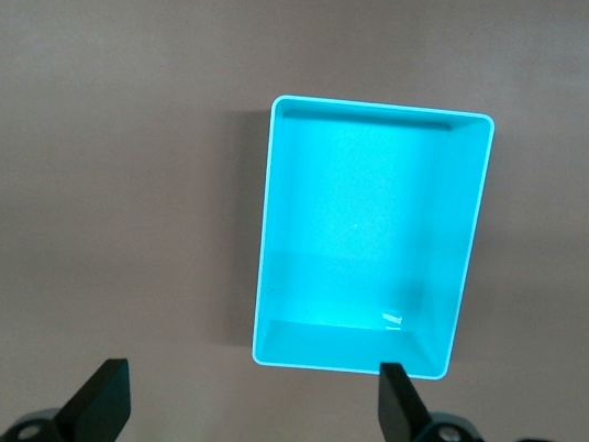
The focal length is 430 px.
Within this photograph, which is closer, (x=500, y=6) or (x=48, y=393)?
(x=500, y=6)

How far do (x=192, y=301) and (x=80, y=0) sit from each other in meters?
0.397

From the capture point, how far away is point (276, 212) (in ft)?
1.796

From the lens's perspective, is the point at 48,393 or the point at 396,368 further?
the point at 48,393

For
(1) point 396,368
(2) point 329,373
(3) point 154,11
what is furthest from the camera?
(2) point 329,373

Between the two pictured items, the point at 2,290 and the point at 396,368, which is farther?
the point at 2,290

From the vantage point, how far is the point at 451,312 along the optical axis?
479 mm

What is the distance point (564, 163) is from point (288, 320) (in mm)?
408

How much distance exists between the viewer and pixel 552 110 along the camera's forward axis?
520 millimetres

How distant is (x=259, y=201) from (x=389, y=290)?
0.212 metres

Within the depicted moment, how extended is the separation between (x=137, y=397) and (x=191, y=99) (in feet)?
1.398

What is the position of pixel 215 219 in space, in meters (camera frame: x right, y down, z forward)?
(-0.102, -0.002, 0.551)

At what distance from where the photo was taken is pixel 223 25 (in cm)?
49.7

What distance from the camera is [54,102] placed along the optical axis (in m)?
0.516

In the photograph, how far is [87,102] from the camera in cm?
51.6

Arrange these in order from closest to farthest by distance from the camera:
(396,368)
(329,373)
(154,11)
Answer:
1. (396,368)
2. (154,11)
3. (329,373)

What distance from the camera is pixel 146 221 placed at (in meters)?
0.551

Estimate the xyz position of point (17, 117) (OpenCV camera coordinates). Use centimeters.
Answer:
(-34.8, -13.0, 51.9)

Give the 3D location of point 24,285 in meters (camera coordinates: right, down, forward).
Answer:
(-0.369, 0.088, 0.571)

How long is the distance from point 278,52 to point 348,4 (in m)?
0.098

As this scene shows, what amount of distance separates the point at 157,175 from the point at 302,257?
0.215 m

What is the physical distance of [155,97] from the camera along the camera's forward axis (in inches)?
20.30

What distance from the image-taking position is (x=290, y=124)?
20.52 inches
